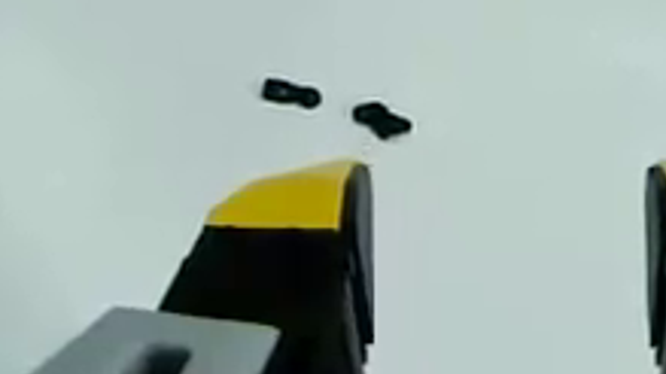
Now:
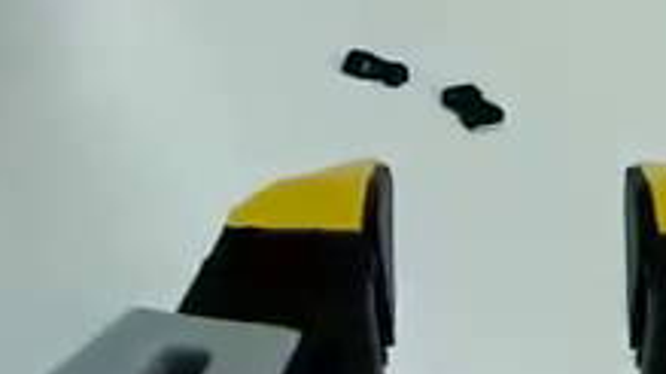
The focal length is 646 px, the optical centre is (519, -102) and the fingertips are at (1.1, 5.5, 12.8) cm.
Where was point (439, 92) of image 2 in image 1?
[350, 111]
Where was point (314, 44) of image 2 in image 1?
[230, 74]
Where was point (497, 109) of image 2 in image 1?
[405, 121]
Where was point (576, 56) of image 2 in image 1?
[466, 75]
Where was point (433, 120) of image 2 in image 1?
[349, 135]
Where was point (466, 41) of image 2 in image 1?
[365, 66]
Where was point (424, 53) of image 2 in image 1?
[330, 75]
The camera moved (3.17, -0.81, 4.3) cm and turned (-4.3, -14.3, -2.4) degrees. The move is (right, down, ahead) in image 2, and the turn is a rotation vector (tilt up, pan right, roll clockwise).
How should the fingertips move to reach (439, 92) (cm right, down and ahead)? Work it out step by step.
Match in image 1: (350, 111)
Lens distortion: too large to triangulate
Depth ≈ 31.5 cm
Right of the camera ≈ -4.1 cm
Down from the camera ≈ 9.9 cm
Offset = (right, down, depth) - fingertips = (-4.1, 9.9, 31.5) - (1.1, 5.5, 12.8) = (-5.2, 4.4, 18.7) cm
Between the fingers? no
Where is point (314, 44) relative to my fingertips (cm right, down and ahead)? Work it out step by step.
Match in image 1: (230, 74)
Lens distortion: too large to triangulate
Depth ≈ 32.8 cm
Right of the camera ≈ -11.0 cm
Down from the camera ≈ 7.8 cm
Offset = (right, down, depth) - fingertips = (-11.0, 7.8, 32.8) - (1.1, 5.5, 12.8) = (-12.1, 2.3, 20.0) cm
Between the fingers? no
